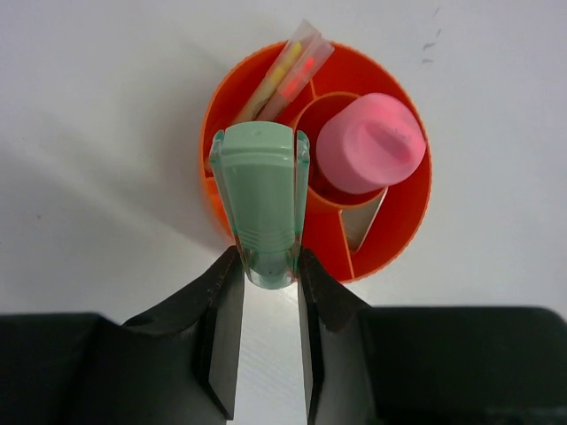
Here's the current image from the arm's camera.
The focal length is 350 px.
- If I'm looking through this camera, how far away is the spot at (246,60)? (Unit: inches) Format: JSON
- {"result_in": 7.7}
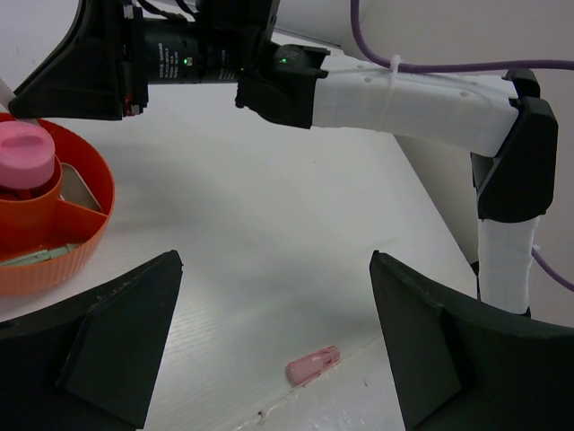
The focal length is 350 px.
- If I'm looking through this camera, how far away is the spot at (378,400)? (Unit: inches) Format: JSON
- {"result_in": 18.8}
